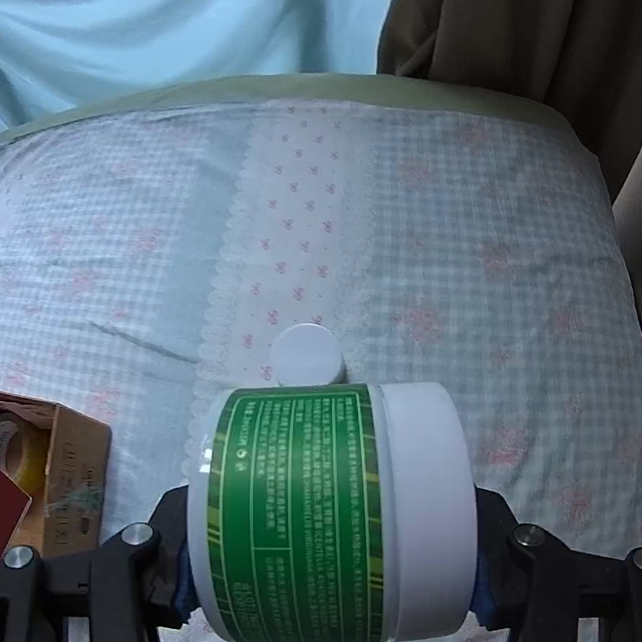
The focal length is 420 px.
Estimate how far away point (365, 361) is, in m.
0.41
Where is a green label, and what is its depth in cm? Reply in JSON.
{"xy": [293, 491], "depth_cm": 7.9}
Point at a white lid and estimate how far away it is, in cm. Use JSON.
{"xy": [304, 355], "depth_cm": 38.2}
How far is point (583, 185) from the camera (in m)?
0.47
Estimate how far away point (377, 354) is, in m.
0.41
